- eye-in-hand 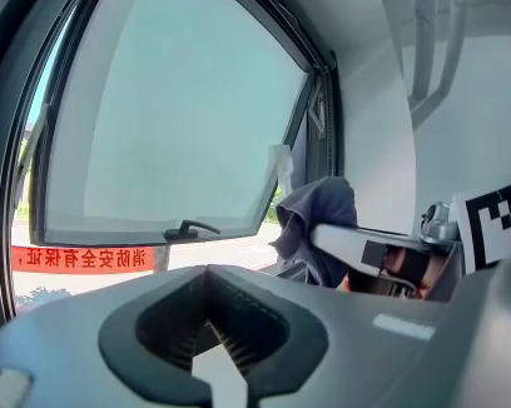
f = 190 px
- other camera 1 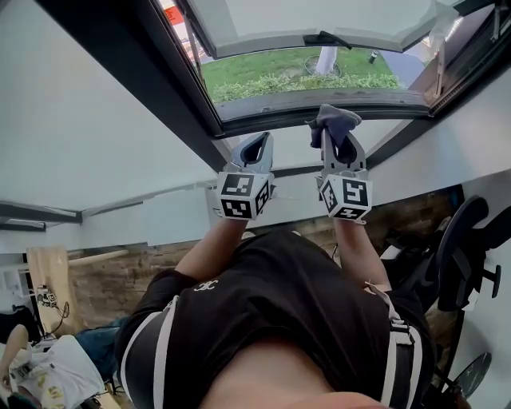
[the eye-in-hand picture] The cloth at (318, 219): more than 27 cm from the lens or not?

No

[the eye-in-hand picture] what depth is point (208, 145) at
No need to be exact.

Around 53 cm

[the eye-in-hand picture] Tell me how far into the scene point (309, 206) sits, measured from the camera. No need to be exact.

Around 19 cm

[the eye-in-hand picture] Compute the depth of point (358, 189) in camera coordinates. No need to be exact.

Around 68 cm

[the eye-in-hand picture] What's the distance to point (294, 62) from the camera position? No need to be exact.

Around 67 cm

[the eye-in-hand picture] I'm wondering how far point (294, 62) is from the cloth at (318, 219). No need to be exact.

Around 77 cm

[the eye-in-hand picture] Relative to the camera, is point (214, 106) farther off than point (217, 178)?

No

